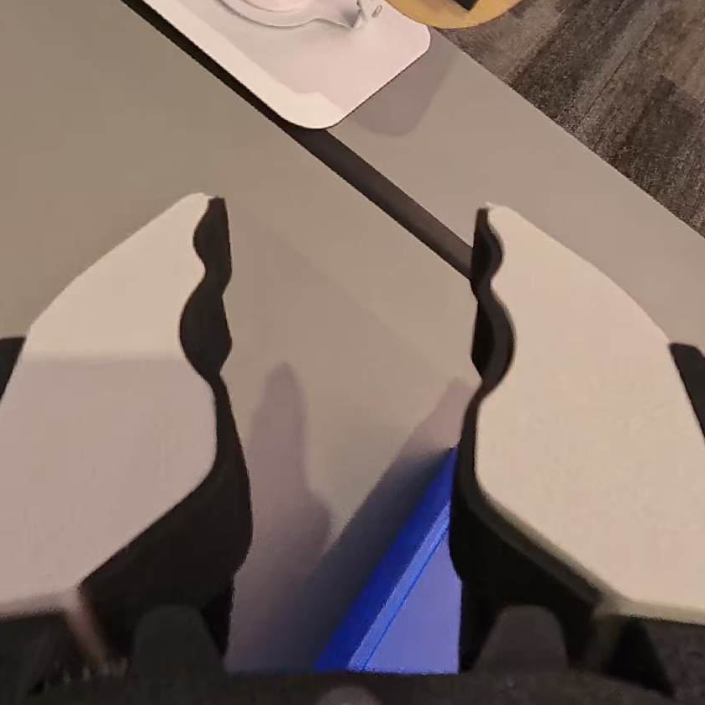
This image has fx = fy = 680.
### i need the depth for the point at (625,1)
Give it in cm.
192.8 centimeters

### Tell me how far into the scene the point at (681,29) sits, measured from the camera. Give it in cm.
195.4 centimeters

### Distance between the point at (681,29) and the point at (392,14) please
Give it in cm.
190.9 centimeters

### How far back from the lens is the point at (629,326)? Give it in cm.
9.5 centimeters

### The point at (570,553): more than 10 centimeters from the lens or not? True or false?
false

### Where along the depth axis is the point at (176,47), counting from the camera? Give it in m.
0.421 meters

